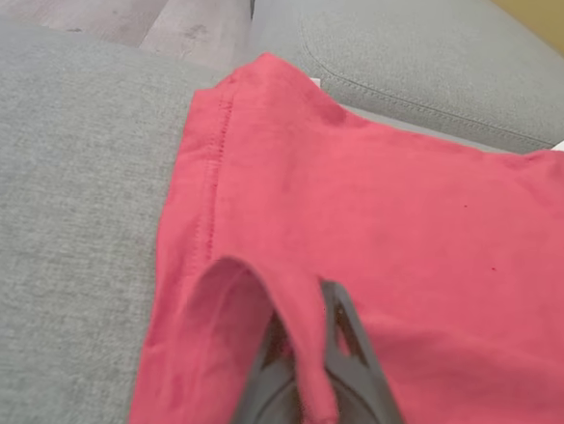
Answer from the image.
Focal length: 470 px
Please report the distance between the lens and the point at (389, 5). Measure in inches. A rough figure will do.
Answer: 26 in
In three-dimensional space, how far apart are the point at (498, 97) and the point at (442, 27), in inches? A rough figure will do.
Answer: 6 in
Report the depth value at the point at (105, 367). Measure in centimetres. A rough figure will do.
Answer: 11 cm
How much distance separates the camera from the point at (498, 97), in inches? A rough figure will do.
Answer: 21 in
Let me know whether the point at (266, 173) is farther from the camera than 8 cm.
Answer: yes
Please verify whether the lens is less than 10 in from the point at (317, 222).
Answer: yes
